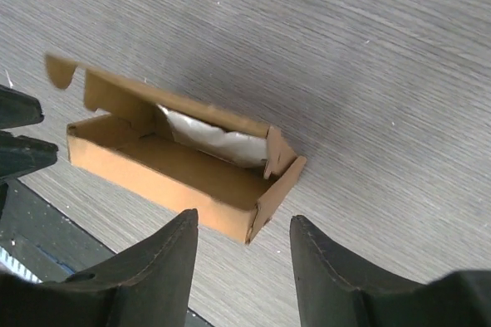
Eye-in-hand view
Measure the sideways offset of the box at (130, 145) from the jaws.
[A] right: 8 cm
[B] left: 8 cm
B
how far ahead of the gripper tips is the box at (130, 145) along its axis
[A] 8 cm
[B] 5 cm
A
